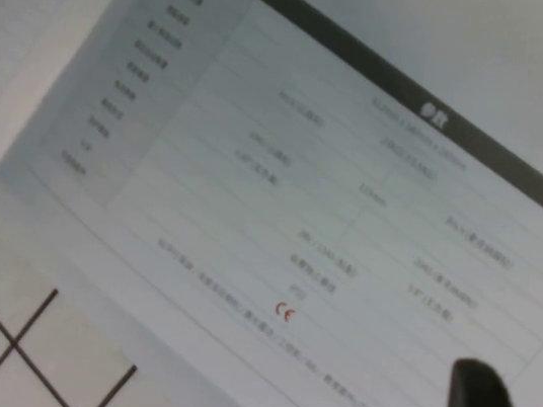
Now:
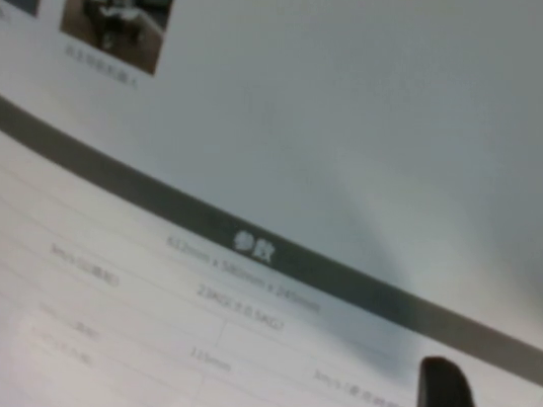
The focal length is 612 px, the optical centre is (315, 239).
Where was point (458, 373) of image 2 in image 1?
on the gripper
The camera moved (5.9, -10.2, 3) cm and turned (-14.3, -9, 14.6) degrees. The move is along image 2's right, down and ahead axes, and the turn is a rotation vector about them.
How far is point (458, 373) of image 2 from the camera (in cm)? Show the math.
Same point in image 1: it moves with the camera, so can't triangulate
Depth by eye ≈ 10.8 cm
